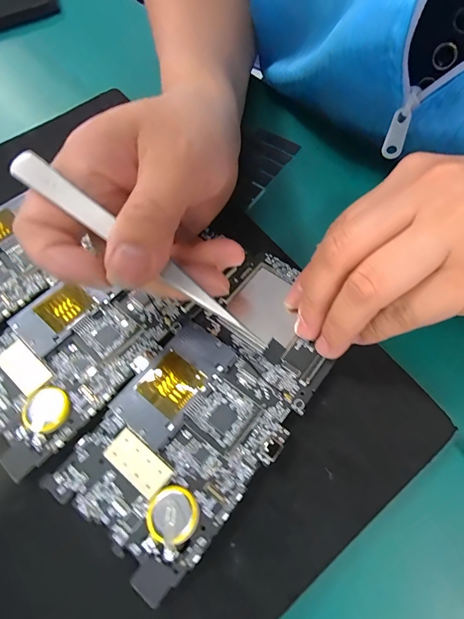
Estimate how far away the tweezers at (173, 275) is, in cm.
14.3
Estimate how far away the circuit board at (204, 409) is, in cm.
16.3
